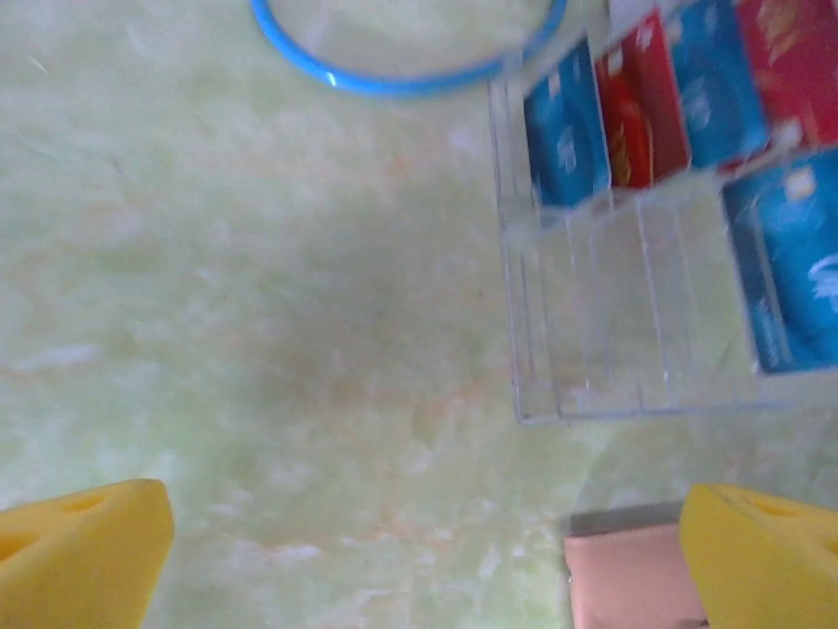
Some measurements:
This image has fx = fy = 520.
How wide is the red card at <635, 75>, so I know how far to open the claw? No need to be exact. Answer: Roughly 36 mm.
How much distance separates the camera from the red card at <635, 75>? No need to be exact. Answer: Approximately 246 mm.
